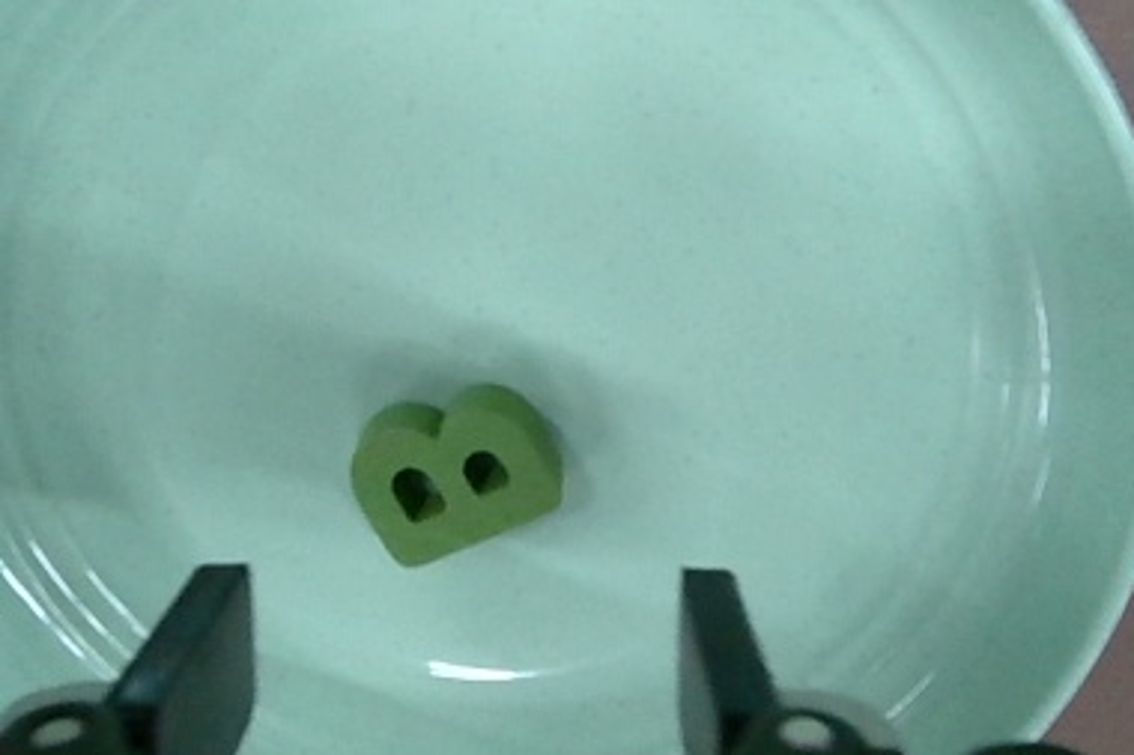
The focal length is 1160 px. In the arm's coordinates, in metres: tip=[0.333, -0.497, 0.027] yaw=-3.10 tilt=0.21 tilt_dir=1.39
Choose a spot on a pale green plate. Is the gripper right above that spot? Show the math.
Pale green plate: at (401, 49)
Spot straight below the gripper: (481, 542)
Gap right in the image ≈ -0.009 m
Gap up in the image ≈ 0.082 m
Image right, in the arm's axes = (cos(yaw), sin(yaw)) = (cos(-3.10), sin(-3.10)) = (-0.999, -0.042)
Image up, in the arm's axes = (-sin(yaw), cos(yaw)) = (0.042, -0.999)
Move = gap right × image right + gap up × image up = -0.009 × (-0.999, -0.042) + 0.082 × (0.042, -0.999) = (0.012, -0.082) m
Goal = tip + move = (0.333, -0.497) + (0.012, -0.082) = (0.345, -0.579) m
Length of the move = √(0.012² + (-0.082)²) = 0.083 m
Lined up (within 0.02 m)? 0.083 ≥ 0.02, so no
